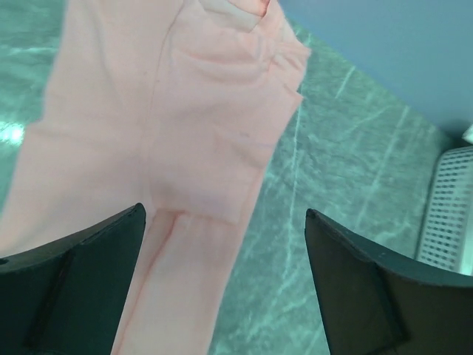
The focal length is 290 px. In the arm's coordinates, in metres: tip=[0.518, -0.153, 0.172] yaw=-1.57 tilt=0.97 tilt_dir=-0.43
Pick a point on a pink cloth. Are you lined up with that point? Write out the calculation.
Pink cloth: at (171, 97)
Where the gripper would land if lowered vertically: (146, 192)
Error right in the picture ~ 0.024 m
Error up in the picture ~ 0.095 m
Picture right, in the arm's axes = (cos(yaw), sin(yaw)) = (cos(-1.57), sin(-1.57)) = (0.001, -1.000)
Picture up, in the arm's axes = (-sin(yaw), cos(yaw)) = (1.000, 0.001)
Move = error right * picture right + error up * picture up = 0.024 * (0.001, -1.000) + 0.095 * (1.000, 0.001) = (0.095, -0.024) m
Target = tip + move = (0.518, -0.153) + (0.095, -0.024) = (0.613, -0.177) m
Distance to move = sqrt(0.095**2 + (-0.024)**2) = 0.098 m
Lined up (within 0.02 m)? 0.098 >= 0.02, so no
